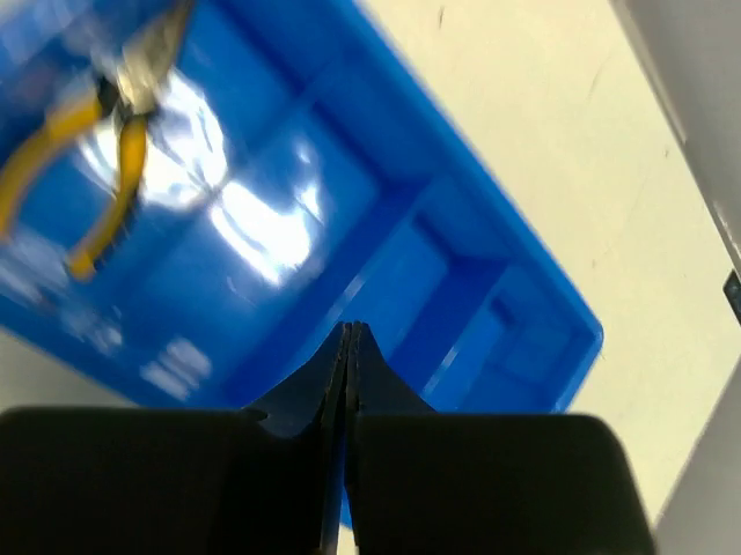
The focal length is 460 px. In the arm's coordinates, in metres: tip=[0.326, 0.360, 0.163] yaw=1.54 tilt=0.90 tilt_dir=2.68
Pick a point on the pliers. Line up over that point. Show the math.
Pliers: at (124, 95)
Where the gripper would land: (251, 290)
Gap right in the image ≈ -0.065 m
Gap up in the image ≈ 0.102 m
Image right, in the arm's axes = (cos(yaw), sin(yaw)) = (cos(1.54), sin(1.54)) = (0.031, 1.000)
Image up, in the arm's axes = (-sin(yaw), cos(yaw)) = (-1.000, 0.031)
Move = gap right × image right + gap up × image up = -0.065 × (0.031, 1.000) + 0.102 × (-1.000, 0.031) = (-0.104, -0.062) m
Target = tip + move = (0.326, 0.360) + (-0.104, -0.062) = (0.222, 0.298) m
Length of the move = √((-0.104)² + (-0.062)²) = 0.121 m
Already lined up (within 0.02 m)? 0.121 ≥ 0.02, so no
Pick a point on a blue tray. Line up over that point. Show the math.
Blue tray: at (313, 195)
Where the gripper would land: (251, 290)
Gap right in the image ≈ 0.040 m
Gap up in the image ≈ 0.059 m
Image right, in the arm's axes = (cos(yaw), sin(yaw)) = (cos(1.54), sin(1.54)) = (0.031, 1.000)
Image up, in the arm's axes = (-sin(yaw), cos(yaw)) = (-1.000, 0.031)
Move = gap right × image right + gap up × image up = 0.040 × (0.031, 1.000) + 0.059 × (-1.000, 0.031) = (-0.058, 0.042) m
Target = tip + move = (0.326, 0.360) + (-0.058, 0.042) = (0.268, 0.402) m
Length of the move = √((-0.058)² + 0.042²) = 0.072 m
Already lined up (within 0.02 m)? 0.072 ≥ 0.02, so no
